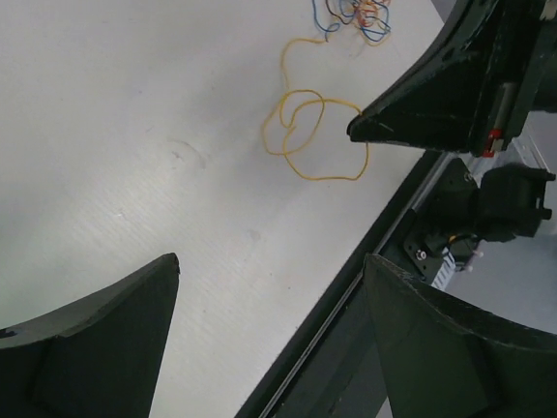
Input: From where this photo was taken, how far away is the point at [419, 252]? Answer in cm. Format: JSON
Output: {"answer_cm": 53.4}
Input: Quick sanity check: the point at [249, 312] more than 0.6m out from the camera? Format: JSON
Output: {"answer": false}
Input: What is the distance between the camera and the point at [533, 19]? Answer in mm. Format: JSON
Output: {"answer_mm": 212}
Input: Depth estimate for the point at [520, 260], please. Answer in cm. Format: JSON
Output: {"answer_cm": 68.2}
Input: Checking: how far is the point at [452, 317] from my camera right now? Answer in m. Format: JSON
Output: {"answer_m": 0.084}
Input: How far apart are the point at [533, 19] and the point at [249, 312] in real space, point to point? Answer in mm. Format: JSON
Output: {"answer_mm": 335}
